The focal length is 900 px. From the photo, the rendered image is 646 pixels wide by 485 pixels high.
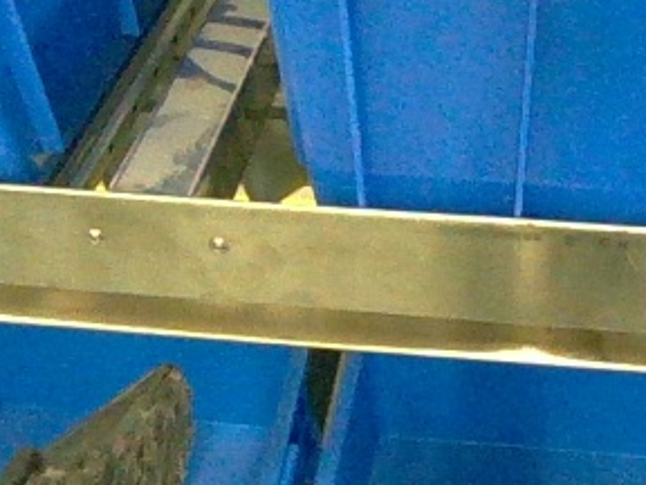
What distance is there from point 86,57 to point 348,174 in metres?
0.159

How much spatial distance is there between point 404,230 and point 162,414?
0.249 meters

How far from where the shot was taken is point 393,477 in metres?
0.883

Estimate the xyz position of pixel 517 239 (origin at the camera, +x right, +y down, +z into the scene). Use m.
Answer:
(0.073, -0.001, 0.332)

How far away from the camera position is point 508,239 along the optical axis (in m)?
0.333

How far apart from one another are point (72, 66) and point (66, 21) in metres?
0.022

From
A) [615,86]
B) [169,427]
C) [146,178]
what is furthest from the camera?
[146,178]

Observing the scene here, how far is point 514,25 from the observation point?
0.303m

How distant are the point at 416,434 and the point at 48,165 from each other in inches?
21.99

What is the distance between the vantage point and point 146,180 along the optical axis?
0.407 metres

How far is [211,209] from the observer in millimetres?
361

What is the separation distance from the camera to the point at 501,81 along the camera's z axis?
32.3 cm

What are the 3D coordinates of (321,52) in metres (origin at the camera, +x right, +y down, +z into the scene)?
(0.000, -0.070, 0.331)

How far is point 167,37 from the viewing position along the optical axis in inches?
19.47

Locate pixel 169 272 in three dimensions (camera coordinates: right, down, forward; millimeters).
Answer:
(-63, 12, 391)

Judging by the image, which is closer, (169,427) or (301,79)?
(169,427)

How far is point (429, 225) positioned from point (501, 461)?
23.73 inches

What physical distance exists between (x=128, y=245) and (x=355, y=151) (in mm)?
102

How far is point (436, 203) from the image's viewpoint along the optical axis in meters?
0.377

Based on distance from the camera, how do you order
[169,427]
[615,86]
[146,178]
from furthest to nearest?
[146,178]
[615,86]
[169,427]

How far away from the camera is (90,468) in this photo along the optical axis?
87mm
